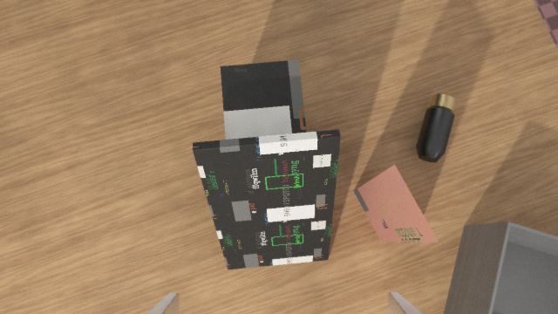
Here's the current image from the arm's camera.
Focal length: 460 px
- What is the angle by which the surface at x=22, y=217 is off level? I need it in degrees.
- 0°
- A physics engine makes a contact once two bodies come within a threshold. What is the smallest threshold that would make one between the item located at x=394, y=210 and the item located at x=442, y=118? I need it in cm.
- 1.9cm
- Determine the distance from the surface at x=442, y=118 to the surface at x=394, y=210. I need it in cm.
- 10.0cm
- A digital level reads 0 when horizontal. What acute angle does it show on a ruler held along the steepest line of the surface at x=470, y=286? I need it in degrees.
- 90°
